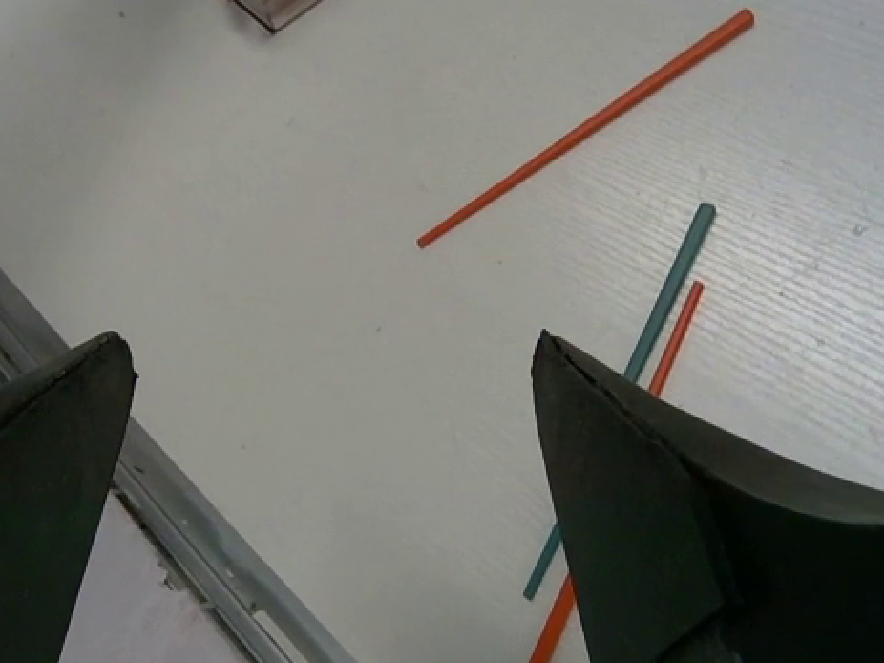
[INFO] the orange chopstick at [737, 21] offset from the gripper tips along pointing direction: 22 centimeters
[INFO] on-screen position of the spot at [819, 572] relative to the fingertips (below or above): Below
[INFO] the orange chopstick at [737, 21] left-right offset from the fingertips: Right 17 centimeters
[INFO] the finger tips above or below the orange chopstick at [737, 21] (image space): Below
